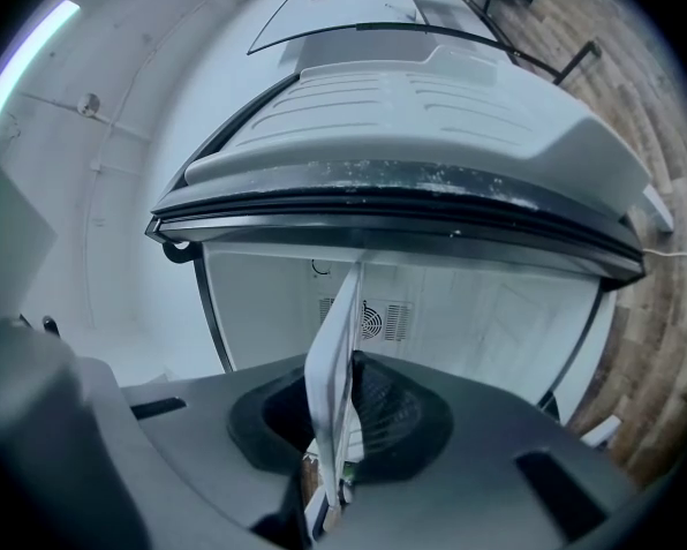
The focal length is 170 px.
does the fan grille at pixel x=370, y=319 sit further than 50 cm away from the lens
No

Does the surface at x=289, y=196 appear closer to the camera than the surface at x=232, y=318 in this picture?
Yes

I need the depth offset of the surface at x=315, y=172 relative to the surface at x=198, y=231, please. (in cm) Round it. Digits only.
-2

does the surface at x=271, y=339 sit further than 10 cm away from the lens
Yes

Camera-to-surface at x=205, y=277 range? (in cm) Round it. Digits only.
15

